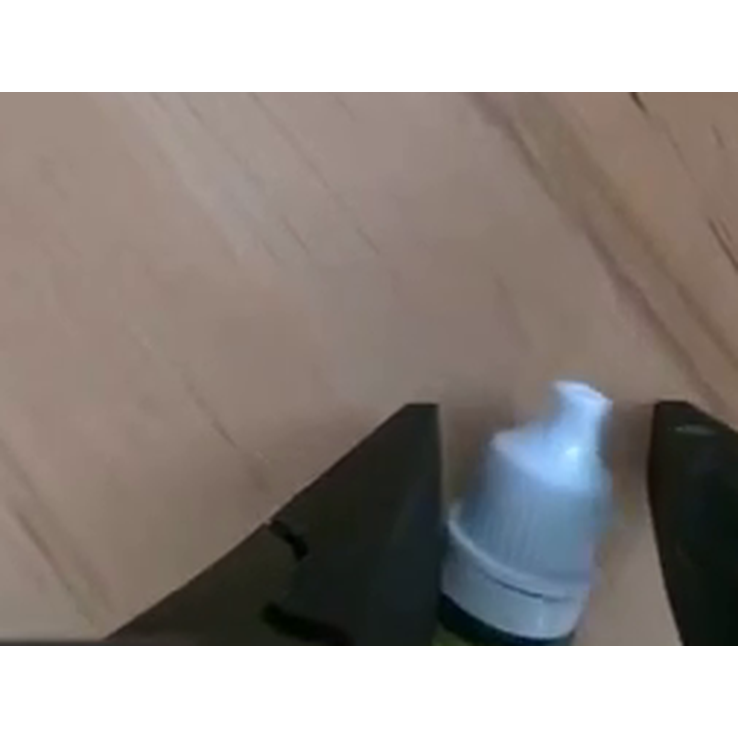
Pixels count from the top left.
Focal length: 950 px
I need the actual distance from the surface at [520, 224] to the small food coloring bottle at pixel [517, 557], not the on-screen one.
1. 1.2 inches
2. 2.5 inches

1. 1.2 inches

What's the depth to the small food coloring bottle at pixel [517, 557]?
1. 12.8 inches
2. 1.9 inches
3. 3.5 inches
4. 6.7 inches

3. 3.5 inches

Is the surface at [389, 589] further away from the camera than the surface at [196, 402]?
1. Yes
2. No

2. No

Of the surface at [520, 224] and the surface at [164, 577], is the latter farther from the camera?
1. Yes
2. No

1. Yes

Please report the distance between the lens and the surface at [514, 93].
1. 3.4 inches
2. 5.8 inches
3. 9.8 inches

1. 3.4 inches

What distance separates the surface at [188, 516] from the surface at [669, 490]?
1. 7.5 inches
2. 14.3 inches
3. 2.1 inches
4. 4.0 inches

3. 2.1 inches

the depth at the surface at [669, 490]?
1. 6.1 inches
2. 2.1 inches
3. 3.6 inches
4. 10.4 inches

3. 3.6 inches

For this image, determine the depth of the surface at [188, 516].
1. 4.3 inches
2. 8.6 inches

1. 4.3 inches

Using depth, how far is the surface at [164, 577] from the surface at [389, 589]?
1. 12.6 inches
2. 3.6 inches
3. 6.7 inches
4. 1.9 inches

4. 1.9 inches

